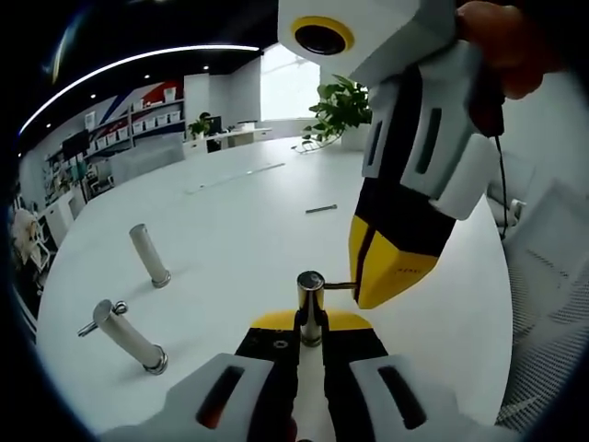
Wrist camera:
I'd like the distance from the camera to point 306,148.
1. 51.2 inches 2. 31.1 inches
2
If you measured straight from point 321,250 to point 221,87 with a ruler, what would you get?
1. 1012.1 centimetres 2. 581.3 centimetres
2
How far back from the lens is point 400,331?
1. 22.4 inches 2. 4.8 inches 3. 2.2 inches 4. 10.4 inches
2
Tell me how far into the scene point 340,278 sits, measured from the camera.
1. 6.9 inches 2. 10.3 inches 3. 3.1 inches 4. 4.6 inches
1
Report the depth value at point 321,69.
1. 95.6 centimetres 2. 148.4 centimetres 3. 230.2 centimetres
3
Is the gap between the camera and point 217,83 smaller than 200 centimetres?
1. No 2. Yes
1
